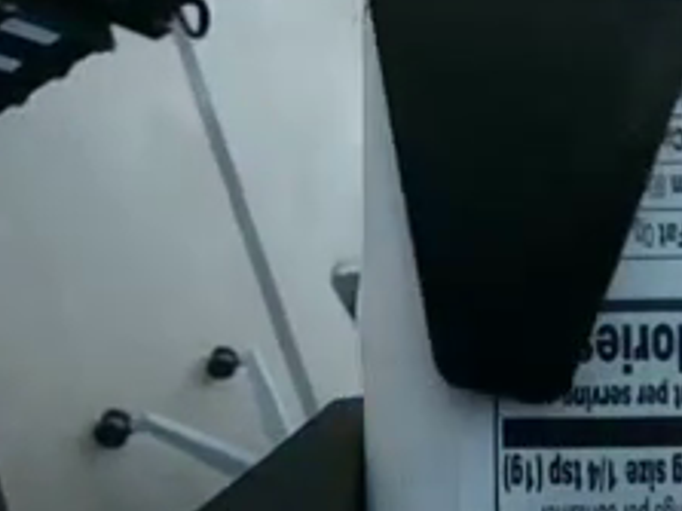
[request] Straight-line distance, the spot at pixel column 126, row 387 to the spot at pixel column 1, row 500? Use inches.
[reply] 55.7 in.
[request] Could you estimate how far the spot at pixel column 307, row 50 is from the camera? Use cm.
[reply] 327.3 cm.
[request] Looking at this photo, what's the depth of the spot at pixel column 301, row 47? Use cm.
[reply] 326.4 cm.
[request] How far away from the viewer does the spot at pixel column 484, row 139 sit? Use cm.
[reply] 8.0 cm.
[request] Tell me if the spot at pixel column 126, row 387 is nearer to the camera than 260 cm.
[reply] Yes.
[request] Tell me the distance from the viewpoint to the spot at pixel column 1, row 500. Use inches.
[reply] 19.8 in.
